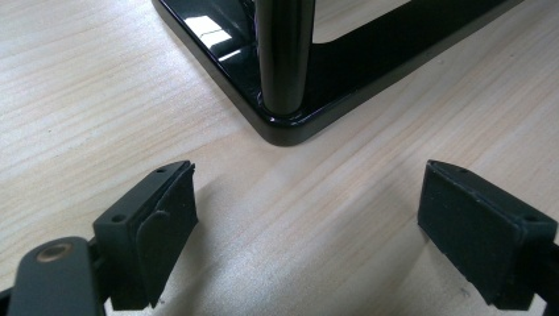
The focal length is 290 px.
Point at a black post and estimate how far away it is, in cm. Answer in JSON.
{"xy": [284, 16], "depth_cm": 7.3}
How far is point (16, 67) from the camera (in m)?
0.136
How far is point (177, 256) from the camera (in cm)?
7.7
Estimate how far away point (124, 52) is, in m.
0.142
